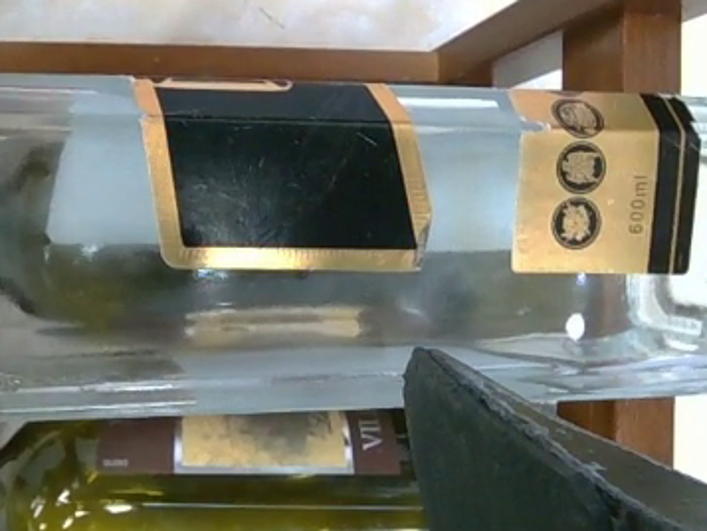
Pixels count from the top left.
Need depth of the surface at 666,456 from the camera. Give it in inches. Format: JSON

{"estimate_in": 9.5}

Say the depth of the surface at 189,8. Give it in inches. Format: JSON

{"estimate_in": 13.8}

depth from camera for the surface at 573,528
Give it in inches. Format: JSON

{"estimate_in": 3.7}

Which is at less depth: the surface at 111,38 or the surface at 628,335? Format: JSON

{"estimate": "surface at 628,335"}

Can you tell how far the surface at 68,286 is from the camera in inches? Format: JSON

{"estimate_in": 5.8}

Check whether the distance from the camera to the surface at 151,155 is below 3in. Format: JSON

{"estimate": false}

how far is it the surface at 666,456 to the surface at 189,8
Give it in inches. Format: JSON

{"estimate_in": 9.5}

